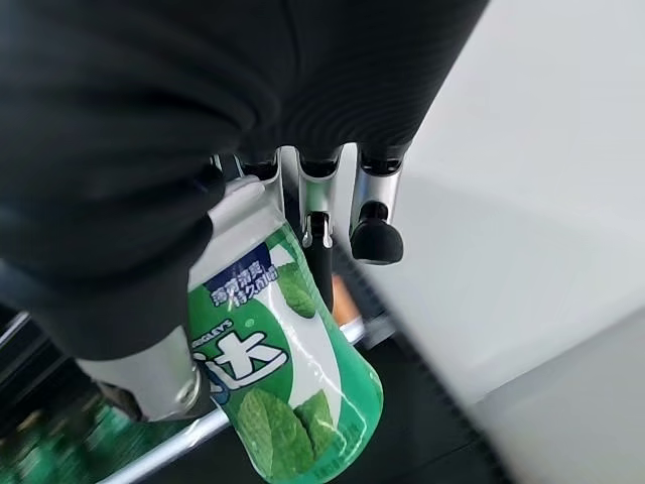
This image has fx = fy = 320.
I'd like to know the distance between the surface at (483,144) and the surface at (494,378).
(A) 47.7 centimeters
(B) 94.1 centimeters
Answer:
(A) 47.7 centimeters
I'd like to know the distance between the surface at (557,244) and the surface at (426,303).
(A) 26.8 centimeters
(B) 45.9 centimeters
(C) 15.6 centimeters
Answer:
(A) 26.8 centimeters
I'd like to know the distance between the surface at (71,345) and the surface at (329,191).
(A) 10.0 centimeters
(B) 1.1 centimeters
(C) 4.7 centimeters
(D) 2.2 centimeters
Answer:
(A) 10.0 centimeters
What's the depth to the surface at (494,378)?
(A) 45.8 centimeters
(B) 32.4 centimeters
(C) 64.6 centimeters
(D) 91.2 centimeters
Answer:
(C) 64.6 centimeters
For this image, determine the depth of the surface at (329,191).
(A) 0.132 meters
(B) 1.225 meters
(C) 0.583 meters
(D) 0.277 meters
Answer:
(A) 0.132 meters
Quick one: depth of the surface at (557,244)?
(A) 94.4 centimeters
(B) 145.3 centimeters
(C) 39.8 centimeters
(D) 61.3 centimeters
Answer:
(D) 61.3 centimeters
